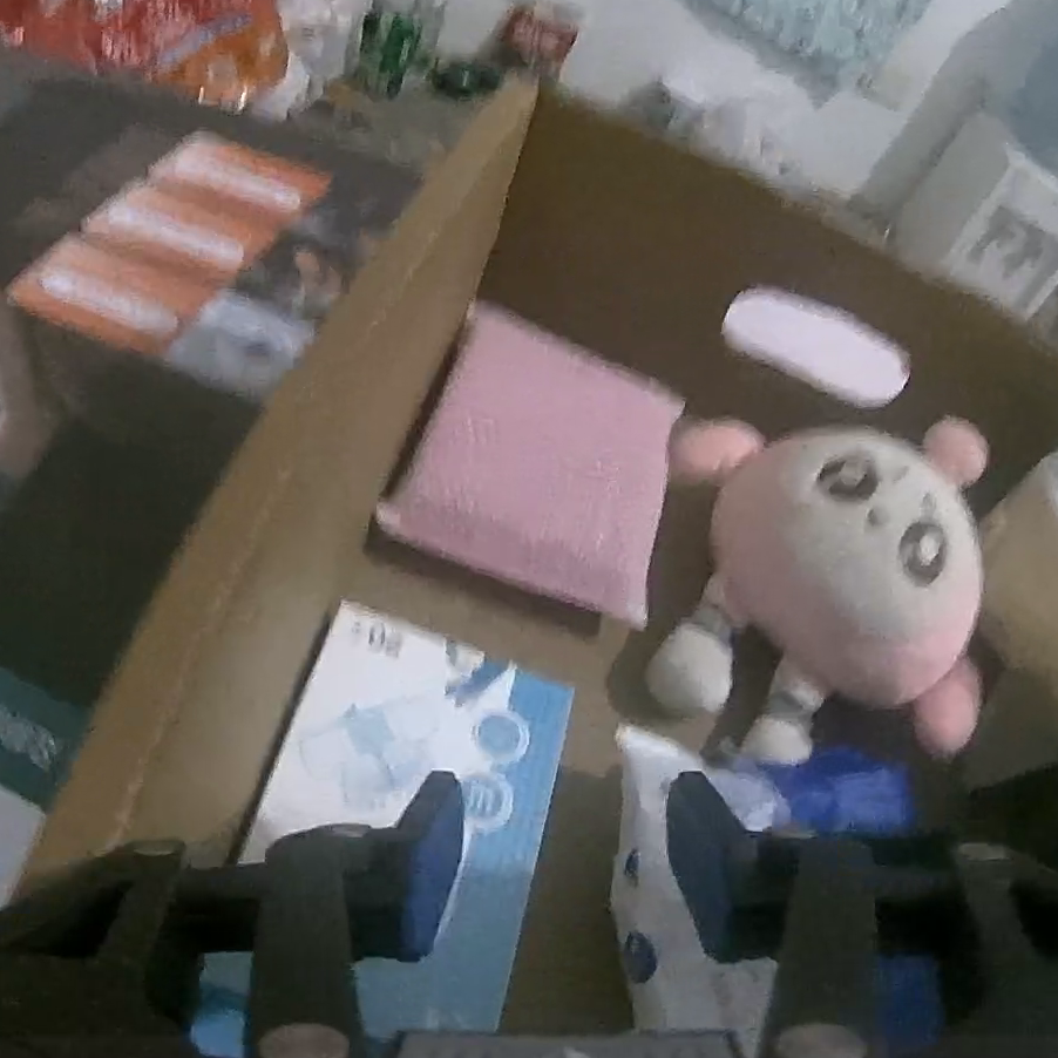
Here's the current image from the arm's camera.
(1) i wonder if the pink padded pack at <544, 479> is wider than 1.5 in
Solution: Yep
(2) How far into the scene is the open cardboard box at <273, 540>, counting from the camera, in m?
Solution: Around 0.153 m
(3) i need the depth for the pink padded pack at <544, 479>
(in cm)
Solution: Around 28.0 cm
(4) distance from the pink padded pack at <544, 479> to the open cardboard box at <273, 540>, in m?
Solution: Around 0.138 m
